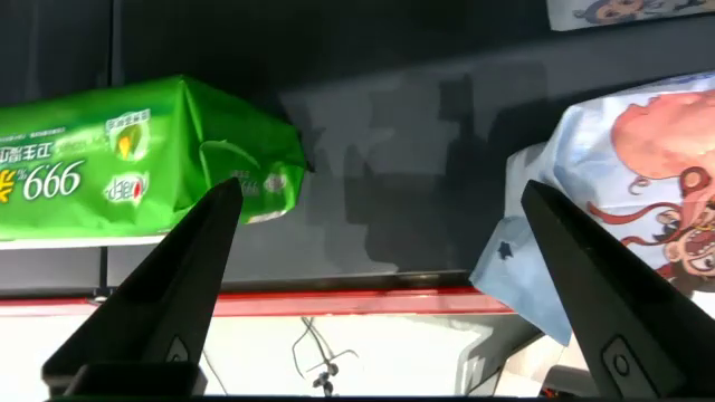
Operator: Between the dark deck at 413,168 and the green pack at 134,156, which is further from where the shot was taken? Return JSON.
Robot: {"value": "dark deck"}
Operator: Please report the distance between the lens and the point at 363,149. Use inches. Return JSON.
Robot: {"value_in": 9}
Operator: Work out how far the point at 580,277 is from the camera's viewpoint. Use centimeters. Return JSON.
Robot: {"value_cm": 9}
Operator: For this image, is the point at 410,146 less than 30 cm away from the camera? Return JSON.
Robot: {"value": true}
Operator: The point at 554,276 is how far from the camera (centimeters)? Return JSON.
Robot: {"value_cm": 11}
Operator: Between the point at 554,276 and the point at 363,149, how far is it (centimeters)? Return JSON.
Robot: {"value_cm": 15}
